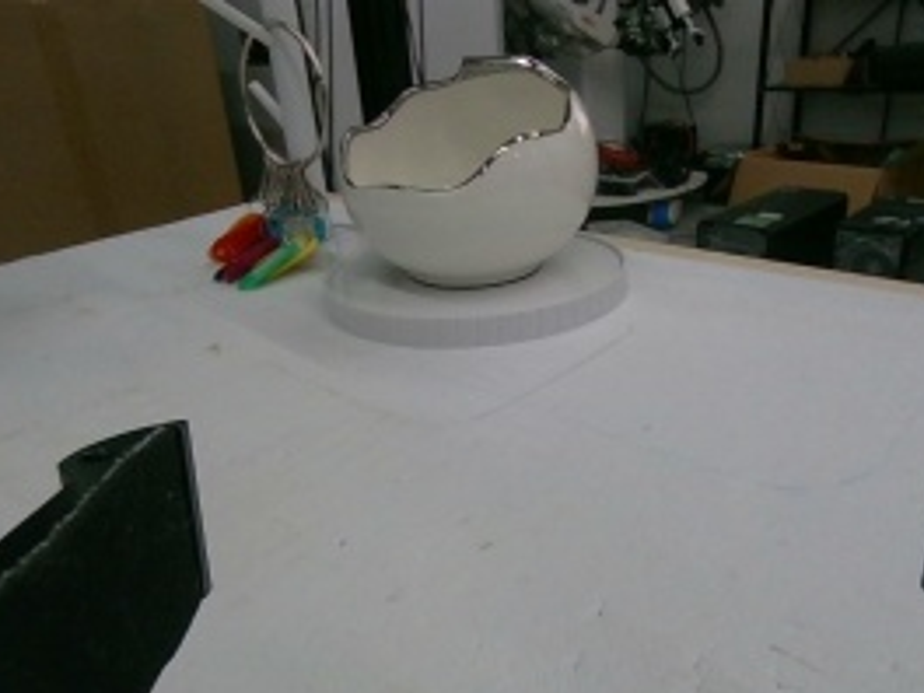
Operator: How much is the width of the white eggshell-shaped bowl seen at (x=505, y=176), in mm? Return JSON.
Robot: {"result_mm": 120}
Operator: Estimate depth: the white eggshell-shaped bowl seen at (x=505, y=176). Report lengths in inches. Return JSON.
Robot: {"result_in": 13.6}
